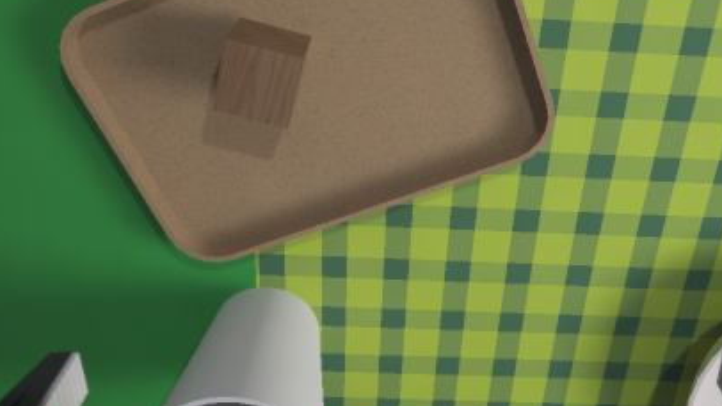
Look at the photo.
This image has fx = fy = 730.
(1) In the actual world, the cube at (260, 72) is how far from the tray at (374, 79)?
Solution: About 6.1cm.
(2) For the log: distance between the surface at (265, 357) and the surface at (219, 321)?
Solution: About 5.1cm.
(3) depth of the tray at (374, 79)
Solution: About 35.5cm.
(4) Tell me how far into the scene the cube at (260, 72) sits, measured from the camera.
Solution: About 32.0cm.
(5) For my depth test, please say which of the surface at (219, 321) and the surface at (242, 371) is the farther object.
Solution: The surface at (219, 321).
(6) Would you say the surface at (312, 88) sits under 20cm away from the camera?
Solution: No.
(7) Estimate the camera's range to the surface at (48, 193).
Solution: About 39.7cm.
